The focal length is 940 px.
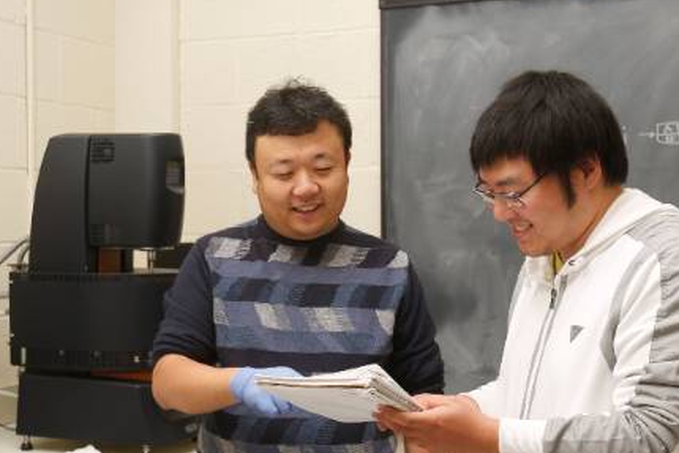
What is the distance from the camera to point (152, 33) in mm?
2990

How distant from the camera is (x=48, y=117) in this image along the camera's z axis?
8.97 feet

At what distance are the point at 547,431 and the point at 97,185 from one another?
1311mm

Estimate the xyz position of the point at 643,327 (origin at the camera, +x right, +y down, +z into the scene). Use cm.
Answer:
(38, 13, 121)

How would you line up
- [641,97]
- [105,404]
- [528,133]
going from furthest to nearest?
[641,97], [105,404], [528,133]

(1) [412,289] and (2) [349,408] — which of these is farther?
(1) [412,289]

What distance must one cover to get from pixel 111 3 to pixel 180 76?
33 centimetres

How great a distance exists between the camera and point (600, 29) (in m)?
2.55

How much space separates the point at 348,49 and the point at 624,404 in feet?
5.89

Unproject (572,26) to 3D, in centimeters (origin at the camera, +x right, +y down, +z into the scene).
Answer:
(61, -53, 257)

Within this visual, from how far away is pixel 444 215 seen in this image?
2693 mm

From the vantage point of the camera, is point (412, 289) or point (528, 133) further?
point (412, 289)

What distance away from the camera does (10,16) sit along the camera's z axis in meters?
2.60

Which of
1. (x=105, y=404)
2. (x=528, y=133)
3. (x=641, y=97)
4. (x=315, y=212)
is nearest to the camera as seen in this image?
(x=528, y=133)

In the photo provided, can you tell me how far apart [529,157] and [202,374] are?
2.05ft

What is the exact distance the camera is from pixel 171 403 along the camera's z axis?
63.0 inches

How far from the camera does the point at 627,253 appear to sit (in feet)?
4.21

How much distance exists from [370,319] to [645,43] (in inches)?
51.1

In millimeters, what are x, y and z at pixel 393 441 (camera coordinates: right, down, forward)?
(98, 390, 1704)

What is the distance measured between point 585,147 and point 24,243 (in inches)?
66.0

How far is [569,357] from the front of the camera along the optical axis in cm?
131

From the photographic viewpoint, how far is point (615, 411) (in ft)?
3.95

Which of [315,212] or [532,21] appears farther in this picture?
[532,21]
